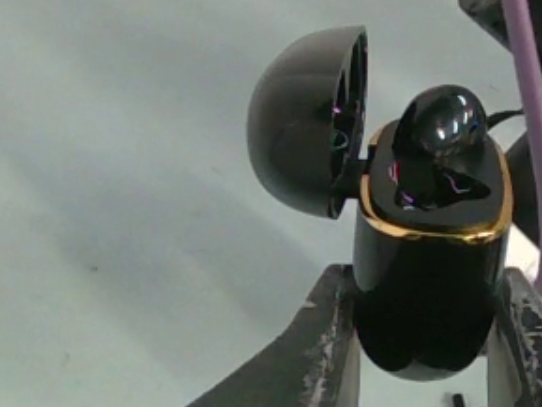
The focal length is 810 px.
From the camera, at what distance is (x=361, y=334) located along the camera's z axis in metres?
0.128

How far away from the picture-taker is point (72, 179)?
54.1cm

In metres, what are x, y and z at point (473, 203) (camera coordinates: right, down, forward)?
(0.029, 0.000, 0.112)

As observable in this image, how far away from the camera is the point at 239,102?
600 millimetres

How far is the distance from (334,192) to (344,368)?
0.026m

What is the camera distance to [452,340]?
0.124 meters

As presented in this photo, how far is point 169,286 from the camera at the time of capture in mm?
493

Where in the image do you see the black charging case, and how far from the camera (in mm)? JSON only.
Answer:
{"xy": [430, 267], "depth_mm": 113}

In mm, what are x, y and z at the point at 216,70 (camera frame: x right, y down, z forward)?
(-38, -100, 623)

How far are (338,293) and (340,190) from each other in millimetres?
20

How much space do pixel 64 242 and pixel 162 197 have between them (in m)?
0.064

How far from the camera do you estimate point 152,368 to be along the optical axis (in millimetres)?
457

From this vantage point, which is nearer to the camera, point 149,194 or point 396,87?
point 149,194

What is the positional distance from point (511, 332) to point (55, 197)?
0.451 metres

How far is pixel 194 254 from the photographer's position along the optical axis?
20.03 inches

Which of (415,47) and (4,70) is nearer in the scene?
(4,70)

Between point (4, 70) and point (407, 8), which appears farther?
point (407, 8)

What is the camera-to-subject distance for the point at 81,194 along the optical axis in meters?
0.534
